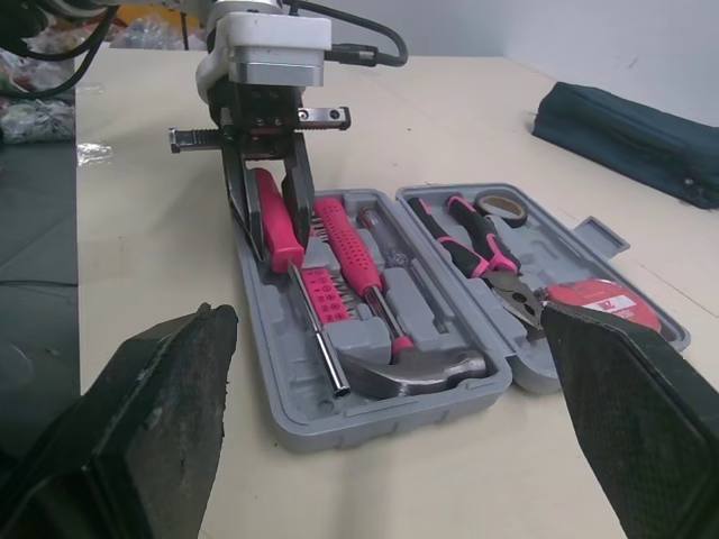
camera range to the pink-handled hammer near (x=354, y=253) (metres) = 0.28
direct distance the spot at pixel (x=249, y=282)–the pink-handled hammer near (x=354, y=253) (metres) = 0.07
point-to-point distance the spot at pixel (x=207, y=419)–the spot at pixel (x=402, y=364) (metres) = 0.15
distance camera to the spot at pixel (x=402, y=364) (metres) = 0.22
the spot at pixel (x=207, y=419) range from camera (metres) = 0.08
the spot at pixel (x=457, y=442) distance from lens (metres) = 0.20
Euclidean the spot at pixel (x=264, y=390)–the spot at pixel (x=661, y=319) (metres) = 0.24
